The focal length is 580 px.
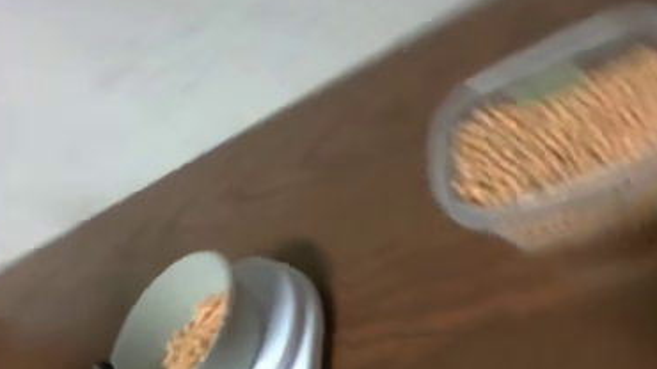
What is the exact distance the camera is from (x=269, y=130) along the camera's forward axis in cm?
68.2

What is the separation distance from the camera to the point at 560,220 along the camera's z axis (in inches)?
12.17

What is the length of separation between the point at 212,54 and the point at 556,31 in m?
0.363

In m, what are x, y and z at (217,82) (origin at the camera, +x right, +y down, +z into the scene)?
(-0.123, -0.115, 0.674)

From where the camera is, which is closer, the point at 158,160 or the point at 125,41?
the point at 125,41

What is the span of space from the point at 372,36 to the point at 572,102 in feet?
0.993

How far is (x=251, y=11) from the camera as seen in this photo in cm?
60.1

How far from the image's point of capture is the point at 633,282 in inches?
11.99

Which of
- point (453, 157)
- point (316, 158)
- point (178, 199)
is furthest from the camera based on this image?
point (178, 199)

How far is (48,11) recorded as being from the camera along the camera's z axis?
626 millimetres

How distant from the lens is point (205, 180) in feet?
2.334

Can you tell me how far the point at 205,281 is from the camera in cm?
46.5

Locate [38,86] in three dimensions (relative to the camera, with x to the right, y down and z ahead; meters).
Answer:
(-0.329, -0.113, 0.703)

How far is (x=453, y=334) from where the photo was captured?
36.2 centimetres

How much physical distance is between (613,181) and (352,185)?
0.276 meters

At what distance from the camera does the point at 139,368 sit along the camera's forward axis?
1.455ft

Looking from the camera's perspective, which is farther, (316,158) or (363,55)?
(363,55)

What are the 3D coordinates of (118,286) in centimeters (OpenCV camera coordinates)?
(-23.9, 11.8, 69.4)

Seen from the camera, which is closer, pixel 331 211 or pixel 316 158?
pixel 331 211

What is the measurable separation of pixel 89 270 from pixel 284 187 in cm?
33.3

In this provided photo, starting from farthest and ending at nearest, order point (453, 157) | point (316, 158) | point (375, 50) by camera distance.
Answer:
1. point (375, 50)
2. point (316, 158)
3. point (453, 157)

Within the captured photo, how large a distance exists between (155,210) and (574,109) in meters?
0.552

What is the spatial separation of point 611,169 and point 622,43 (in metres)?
0.099
